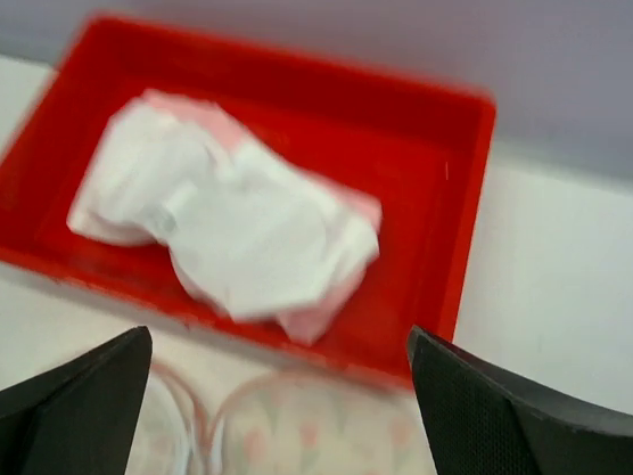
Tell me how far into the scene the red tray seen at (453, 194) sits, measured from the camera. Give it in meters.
0.414 m from the camera.

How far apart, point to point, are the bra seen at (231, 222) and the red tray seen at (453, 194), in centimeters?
Best guess: 20.7 cm.

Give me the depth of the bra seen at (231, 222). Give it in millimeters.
That's 381 mm.

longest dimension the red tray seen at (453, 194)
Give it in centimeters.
That's around 42.6 cm.

